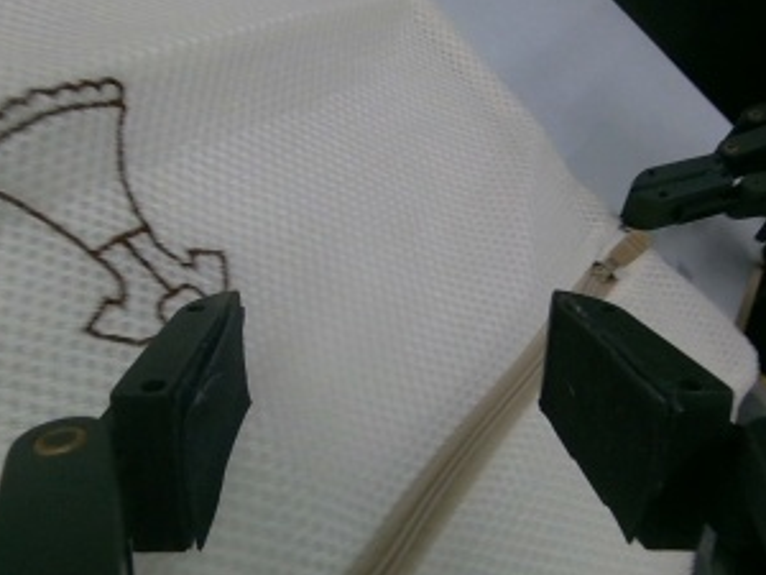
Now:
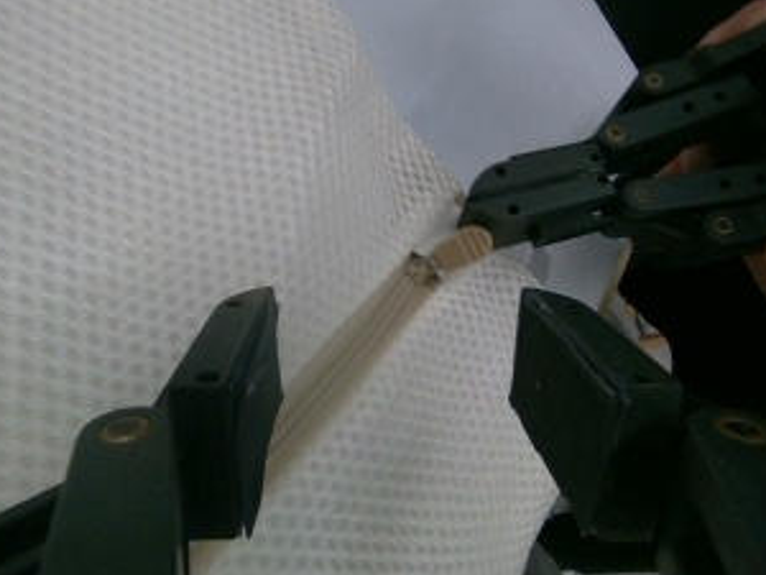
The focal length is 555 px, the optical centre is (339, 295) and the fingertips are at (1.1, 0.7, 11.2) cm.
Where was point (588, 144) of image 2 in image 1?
[713, 155]
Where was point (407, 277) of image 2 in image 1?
[594, 277]
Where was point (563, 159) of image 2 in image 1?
[695, 164]
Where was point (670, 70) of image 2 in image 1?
out of view
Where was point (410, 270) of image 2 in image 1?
[596, 273]
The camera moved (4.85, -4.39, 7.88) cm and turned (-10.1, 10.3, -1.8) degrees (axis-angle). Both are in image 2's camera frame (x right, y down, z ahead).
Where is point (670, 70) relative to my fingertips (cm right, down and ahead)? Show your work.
In image 1: out of view, so can't triangulate
Depth by eye: about 17.1 cm
Right of the camera = (x - centre x) * depth / focal length = (670 - 339) * 17.1 / 555 = 10.2 cm
Down from the camera = (y - centre y) * depth / focal length = (70 - 295) * 17.1 / 555 = -6.9 cm
From the fingertips = (right, down, depth) - fingertips = (10.2, -6.9, 17.1) - (1.1, 0.7, 11.2) = (9.1, -7.6, 5.9) cm
If I closed now, would that point be between the fingertips? no
